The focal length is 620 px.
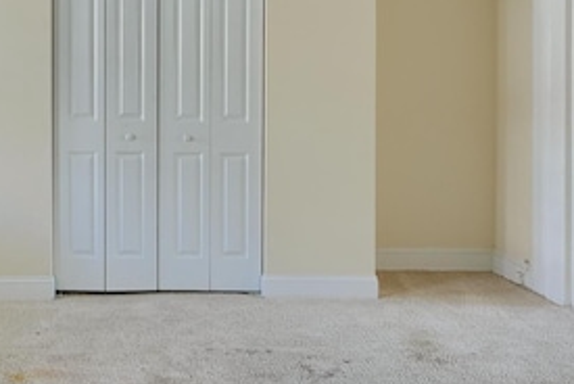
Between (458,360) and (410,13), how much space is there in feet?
7.82

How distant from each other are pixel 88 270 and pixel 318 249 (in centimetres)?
134

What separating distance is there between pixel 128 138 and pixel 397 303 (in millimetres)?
1776

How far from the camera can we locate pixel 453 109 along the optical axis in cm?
443

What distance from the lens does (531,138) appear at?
13.4 feet

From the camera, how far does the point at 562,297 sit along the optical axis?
3812 mm

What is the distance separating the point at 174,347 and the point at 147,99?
1.42 metres

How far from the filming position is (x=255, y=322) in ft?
10.7

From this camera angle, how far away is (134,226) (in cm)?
358

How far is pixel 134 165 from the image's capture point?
11.6 ft

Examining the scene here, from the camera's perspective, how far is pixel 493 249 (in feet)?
14.9

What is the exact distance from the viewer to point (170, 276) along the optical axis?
12.0 ft

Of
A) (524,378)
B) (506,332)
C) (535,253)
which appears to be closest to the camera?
(524,378)

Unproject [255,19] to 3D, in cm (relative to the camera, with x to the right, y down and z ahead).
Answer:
(-19, -101, 353)

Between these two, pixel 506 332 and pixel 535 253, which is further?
pixel 535 253

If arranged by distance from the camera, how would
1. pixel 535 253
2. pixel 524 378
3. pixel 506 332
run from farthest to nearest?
pixel 535 253
pixel 506 332
pixel 524 378

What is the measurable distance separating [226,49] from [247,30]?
16cm

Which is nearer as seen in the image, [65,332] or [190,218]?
[65,332]

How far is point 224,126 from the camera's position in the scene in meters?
3.59

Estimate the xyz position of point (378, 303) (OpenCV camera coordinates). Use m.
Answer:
(0.48, 0.60, 3.67)

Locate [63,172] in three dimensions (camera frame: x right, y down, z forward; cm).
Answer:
(-131, -12, 346)

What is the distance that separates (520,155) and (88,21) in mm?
2807

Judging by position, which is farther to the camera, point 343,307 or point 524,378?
point 343,307
